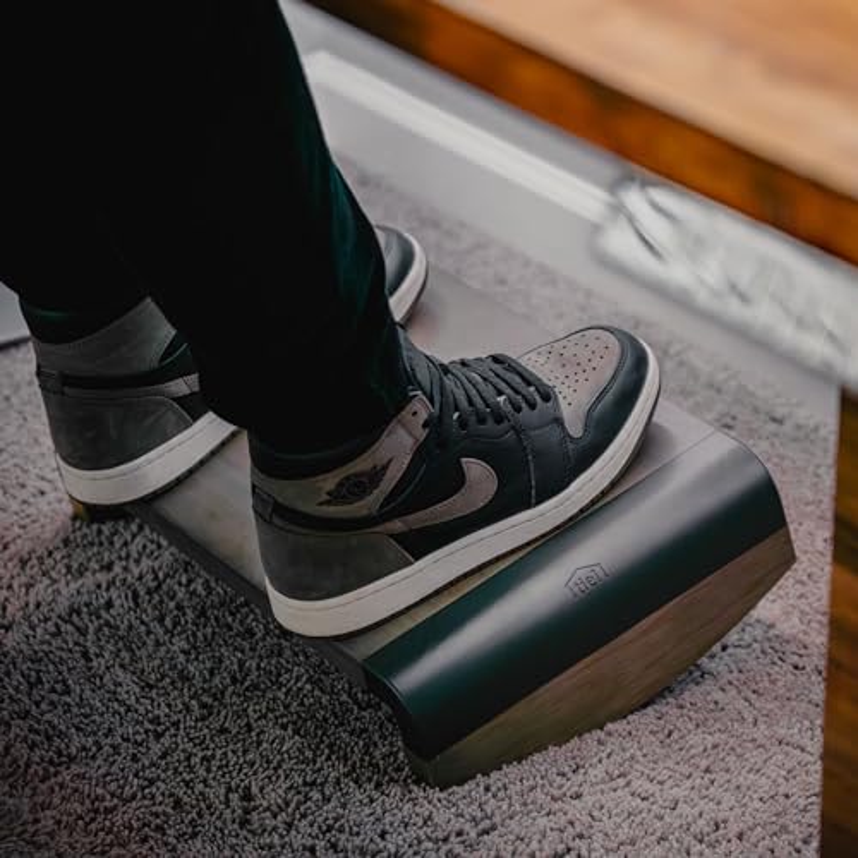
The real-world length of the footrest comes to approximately 42 centimetres.
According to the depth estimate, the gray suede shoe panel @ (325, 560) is 144 centimetres from the camera.
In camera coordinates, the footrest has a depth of 147 centimetres.
